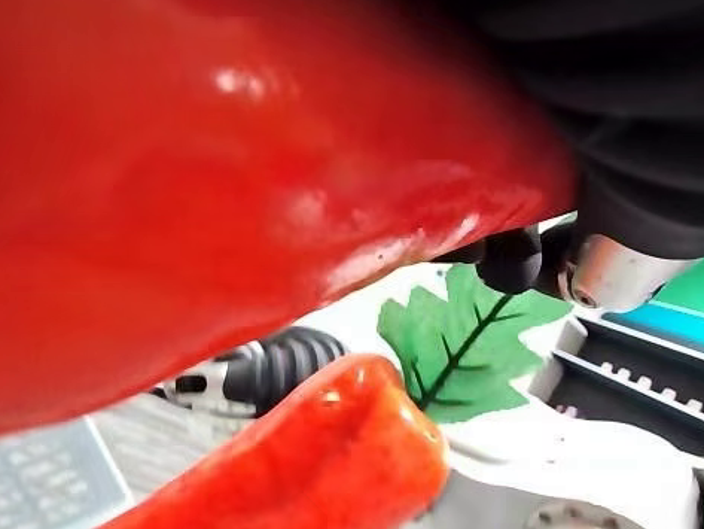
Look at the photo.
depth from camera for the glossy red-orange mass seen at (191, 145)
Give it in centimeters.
The depth is 5.2 centimeters.

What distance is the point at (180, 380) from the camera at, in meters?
Roughly 0.212 meters from the viewpoint.

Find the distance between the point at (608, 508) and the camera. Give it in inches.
Around 5.2 inches.

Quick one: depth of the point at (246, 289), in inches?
The point at (246, 289) sits about 2.5 inches away.

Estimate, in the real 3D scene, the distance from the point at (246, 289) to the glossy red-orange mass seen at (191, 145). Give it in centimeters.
Somewhere around 2.0 centimeters.

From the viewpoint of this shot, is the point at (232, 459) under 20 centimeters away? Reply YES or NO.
YES

